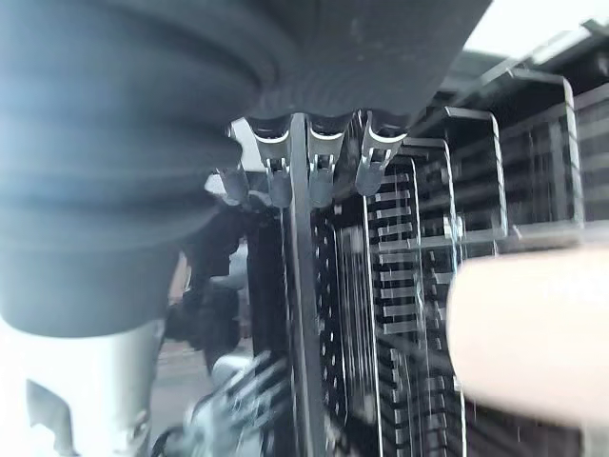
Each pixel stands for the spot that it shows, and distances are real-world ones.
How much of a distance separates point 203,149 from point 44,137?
0.032m

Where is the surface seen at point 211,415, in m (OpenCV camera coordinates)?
(-0.050, 0.107, 0.189)

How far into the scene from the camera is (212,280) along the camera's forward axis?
195mm

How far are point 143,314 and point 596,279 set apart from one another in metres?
0.175

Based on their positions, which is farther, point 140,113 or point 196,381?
point 196,381

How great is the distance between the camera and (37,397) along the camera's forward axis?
0.134m

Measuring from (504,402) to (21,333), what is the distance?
0.672 feet

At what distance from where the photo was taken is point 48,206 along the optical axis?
0.069 metres

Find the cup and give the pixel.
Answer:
(533, 333)

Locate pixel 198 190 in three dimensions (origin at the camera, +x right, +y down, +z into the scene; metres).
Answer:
(-0.025, -0.015, 0.082)

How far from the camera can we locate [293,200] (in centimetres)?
19.6

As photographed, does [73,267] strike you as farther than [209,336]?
No

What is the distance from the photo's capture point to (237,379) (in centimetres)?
19.4

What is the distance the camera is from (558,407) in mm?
130

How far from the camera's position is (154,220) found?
7.5 cm

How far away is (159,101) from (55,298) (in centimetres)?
5.9

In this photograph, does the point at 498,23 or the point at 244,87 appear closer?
the point at 244,87

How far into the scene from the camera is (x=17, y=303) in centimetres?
9.2
